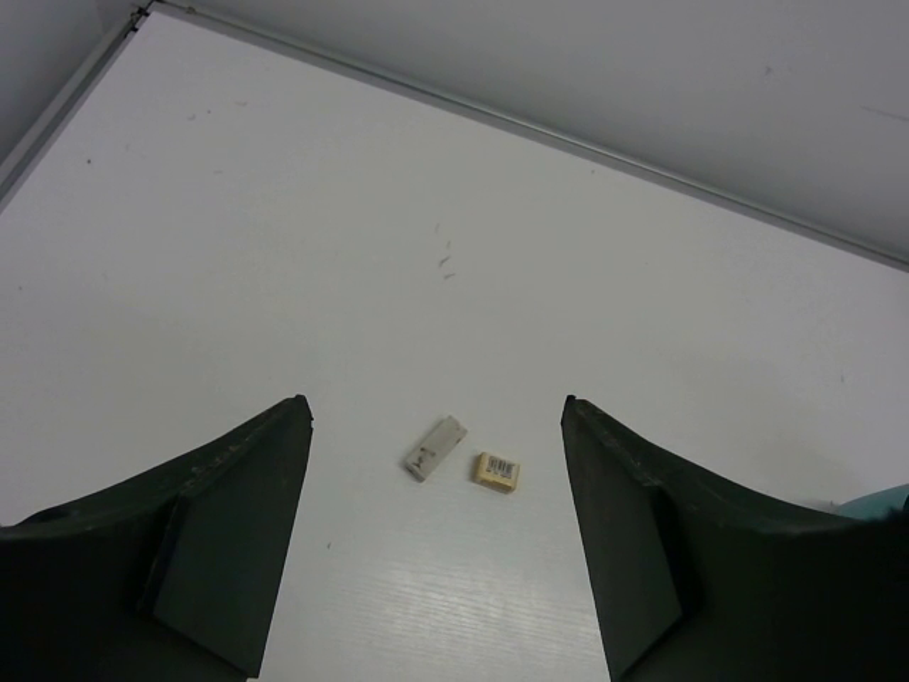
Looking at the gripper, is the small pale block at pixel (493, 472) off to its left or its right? right
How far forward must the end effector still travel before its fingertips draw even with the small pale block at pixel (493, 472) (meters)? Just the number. 0.117
